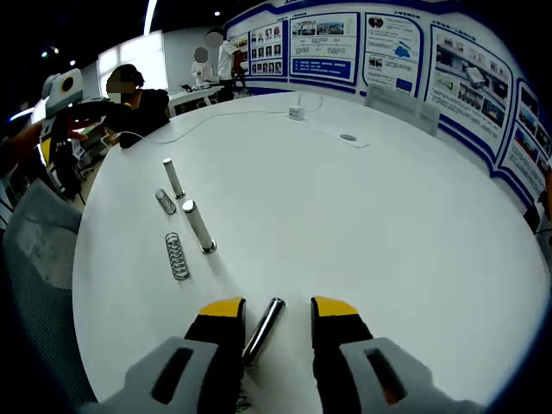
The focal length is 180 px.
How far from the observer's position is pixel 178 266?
153mm

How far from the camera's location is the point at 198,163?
11.59 inches

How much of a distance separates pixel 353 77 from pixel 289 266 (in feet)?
7.797

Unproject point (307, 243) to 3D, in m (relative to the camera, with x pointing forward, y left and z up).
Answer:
(0.176, -0.028, -0.030)

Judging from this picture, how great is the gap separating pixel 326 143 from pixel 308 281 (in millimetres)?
293

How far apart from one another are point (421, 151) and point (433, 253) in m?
0.386

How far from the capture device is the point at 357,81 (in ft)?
5.209

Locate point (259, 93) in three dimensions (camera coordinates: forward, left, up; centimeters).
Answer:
(308.2, 40.3, 242.1)

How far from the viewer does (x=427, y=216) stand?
20.0cm

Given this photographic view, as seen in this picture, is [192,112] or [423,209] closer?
[423,209]

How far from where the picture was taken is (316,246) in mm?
173

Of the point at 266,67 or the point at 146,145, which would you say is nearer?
the point at 146,145

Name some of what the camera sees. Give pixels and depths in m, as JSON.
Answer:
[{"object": "metal pin", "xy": [259, 332], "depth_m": 0.110}]

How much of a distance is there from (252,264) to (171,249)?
0.090 metres

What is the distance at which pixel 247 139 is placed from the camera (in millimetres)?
361

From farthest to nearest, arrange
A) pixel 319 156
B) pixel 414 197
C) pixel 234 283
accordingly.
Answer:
pixel 319 156, pixel 414 197, pixel 234 283

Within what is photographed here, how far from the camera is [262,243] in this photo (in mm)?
176

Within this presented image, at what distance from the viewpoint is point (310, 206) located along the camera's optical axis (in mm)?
213
